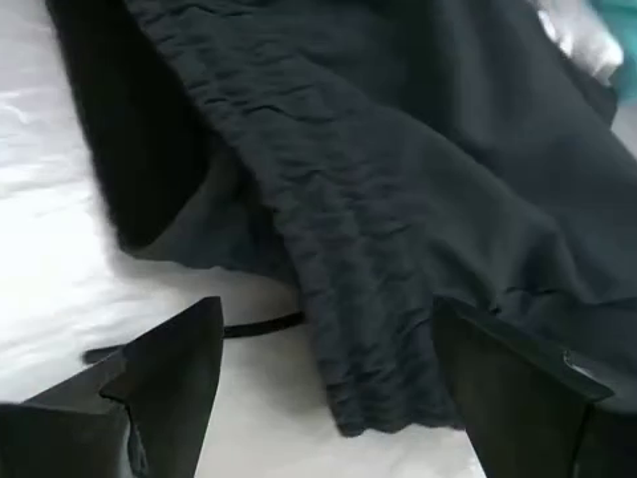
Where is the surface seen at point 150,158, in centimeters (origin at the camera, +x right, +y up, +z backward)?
(-6.9, 3.3, -17.1)

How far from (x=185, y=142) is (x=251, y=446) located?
0.132 meters

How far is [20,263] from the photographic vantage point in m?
0.147

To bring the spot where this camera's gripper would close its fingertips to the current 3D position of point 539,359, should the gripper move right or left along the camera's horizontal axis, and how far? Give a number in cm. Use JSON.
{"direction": "right", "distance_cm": 3.4}

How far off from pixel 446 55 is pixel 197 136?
0.462 feet

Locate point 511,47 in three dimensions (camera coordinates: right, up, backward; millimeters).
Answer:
(109, 109, -251)

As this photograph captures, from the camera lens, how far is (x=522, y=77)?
252 mm

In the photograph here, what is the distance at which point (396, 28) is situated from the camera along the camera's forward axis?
23.6cm

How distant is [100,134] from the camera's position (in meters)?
0.165

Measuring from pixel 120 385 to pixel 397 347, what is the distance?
139mm

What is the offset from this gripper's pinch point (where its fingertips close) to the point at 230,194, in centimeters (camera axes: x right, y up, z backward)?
(-3.9, 3.9, -6.6)

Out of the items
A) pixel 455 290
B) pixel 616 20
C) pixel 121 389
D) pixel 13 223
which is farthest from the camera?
pixel 616 20

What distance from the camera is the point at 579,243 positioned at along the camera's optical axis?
256 mm

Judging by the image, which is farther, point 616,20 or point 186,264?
point 616,20

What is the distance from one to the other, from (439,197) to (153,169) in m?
0.132

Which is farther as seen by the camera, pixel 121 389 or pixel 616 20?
pixel 616 20

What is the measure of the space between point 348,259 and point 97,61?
130mm

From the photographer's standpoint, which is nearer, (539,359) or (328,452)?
(539,359)

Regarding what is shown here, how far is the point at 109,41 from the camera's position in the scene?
171 mm

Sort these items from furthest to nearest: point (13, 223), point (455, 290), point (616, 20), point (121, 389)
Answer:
1. point (616, 20)
2. point (455, 290)
3. point (13, 223)
4. point (121, 389)

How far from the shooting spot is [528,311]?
0.800ft

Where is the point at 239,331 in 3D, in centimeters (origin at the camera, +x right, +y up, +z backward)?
(-3.4, -4.0, -18.2)

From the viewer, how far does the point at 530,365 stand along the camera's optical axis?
0.071 m

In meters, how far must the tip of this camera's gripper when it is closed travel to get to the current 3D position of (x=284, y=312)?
0.093

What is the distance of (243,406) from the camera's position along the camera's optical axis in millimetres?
176

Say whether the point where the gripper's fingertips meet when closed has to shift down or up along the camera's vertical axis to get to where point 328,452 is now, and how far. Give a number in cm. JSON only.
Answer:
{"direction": "down", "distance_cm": 7.7}
